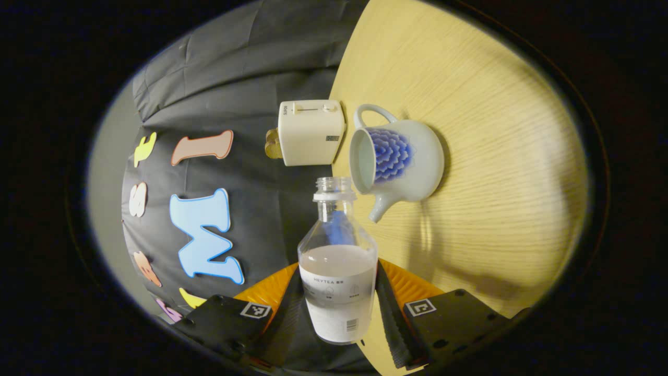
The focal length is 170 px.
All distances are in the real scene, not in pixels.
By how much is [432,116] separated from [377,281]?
163 mm

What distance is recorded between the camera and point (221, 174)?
500mm

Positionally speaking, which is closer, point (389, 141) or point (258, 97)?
point (389, 141)

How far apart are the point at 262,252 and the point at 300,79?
68.6cm

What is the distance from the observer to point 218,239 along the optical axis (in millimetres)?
440

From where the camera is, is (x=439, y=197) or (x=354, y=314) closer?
(x=354, y=314)

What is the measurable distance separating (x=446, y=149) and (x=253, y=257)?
0.571m

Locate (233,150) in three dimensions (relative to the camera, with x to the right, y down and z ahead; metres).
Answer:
(-0.381, -0.171, 0.534)

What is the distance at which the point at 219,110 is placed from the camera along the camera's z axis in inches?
20.06

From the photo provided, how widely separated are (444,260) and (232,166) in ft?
2.108

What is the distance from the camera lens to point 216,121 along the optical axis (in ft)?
1.765

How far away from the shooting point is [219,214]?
461 millimetres

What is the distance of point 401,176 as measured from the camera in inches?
4.61

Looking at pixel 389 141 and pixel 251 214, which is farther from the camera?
pixel 251 214

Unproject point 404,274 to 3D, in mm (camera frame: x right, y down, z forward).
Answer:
(53, 72, 103)

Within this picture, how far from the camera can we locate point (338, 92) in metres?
0.392

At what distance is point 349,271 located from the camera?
96mm

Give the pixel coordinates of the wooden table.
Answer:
(495,156)
